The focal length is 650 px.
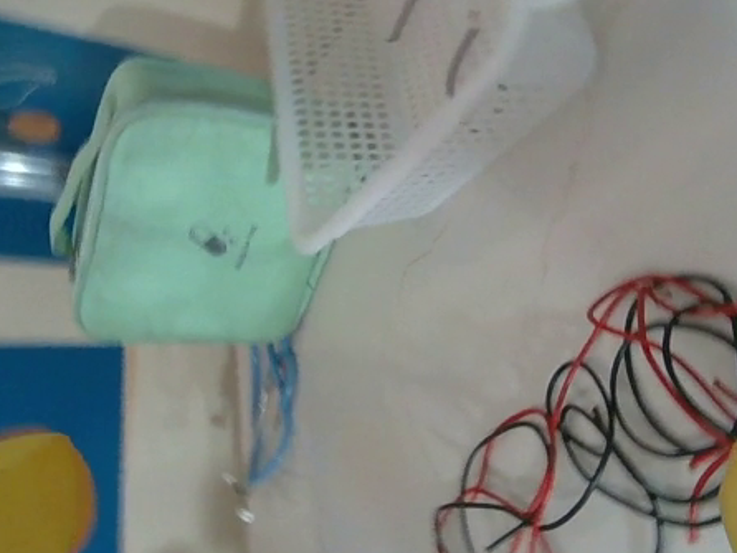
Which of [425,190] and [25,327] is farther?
[25,327]

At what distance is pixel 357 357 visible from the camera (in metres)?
0.595

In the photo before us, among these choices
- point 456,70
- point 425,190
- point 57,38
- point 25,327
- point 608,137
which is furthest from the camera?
point 25,327

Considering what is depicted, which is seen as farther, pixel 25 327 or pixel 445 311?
pixel 25 327

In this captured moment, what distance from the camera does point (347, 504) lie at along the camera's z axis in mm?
592

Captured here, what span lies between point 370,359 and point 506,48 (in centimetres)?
34.0

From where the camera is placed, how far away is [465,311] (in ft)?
1.529

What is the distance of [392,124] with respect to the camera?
0.537 metres

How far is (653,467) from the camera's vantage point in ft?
1.073

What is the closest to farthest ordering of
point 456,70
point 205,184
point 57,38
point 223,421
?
1. point 456,70
2. point 205,184
3. point 57,38
4. point 223,421

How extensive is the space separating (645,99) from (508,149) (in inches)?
4.09

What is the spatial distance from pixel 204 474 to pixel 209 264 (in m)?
0.381

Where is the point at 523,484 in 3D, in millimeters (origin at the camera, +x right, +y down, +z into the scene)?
(96, 129, 407)

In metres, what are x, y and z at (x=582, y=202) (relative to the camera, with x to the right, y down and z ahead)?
(0.127, -0.044, 0.377)

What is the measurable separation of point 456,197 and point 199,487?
1.885ft

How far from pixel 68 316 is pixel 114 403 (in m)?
0.129

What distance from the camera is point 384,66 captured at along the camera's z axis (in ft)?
1.832

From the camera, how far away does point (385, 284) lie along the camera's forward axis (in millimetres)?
563

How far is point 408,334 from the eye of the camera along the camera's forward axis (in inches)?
20.69

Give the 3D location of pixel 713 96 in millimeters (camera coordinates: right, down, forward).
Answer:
(170, -89, 308)

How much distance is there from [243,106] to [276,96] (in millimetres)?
28

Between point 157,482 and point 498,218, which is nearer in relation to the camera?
point 498,218

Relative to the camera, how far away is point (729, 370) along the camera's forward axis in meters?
0.295
